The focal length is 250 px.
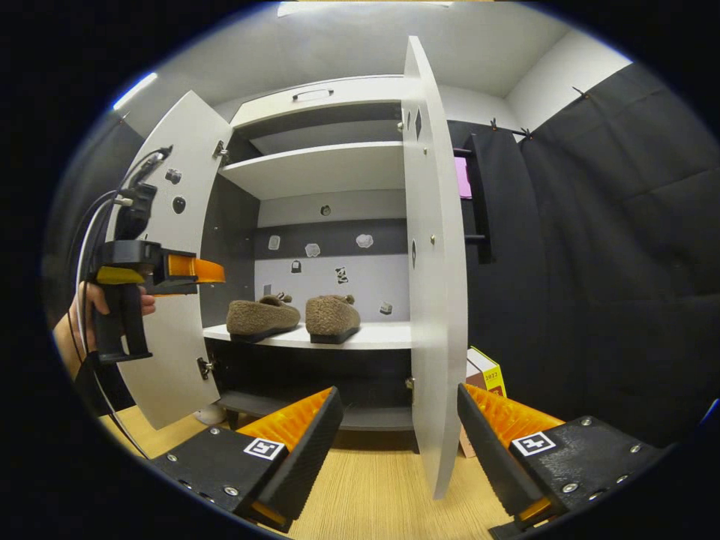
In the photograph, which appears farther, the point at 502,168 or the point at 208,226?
the point at 502,168

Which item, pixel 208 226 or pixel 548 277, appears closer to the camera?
pixel 208 226

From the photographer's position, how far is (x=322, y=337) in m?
0.41

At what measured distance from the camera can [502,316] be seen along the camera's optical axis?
2.556 feet

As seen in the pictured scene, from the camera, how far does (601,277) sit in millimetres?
510

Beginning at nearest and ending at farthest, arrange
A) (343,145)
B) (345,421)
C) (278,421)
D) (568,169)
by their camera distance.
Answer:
(278,421) < (345,421) < (343,145) < (568,169)

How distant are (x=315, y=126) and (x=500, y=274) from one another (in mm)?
865

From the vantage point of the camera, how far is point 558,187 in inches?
27.54

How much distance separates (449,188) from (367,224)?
0.60 m

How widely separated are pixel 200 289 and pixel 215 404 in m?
0.33

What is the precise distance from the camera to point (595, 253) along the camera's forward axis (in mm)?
542

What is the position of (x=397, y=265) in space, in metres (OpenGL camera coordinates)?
(0.117, 0.015, -0.737)

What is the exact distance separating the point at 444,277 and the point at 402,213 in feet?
2.06

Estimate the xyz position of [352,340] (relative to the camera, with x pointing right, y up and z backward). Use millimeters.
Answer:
(-16, -152, -442)

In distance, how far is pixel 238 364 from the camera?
0.60 meters

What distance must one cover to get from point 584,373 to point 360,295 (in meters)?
0.92

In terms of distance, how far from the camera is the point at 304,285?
0.76 metres

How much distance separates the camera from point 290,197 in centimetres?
79.1

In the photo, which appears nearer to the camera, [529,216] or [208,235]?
[208,235]

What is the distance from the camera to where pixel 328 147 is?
0.48 metres

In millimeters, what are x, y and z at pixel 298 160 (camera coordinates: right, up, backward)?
(-161, 303, -519)

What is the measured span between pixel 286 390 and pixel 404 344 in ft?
1.30

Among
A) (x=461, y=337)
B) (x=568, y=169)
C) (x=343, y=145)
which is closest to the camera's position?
(x=461, y=337)
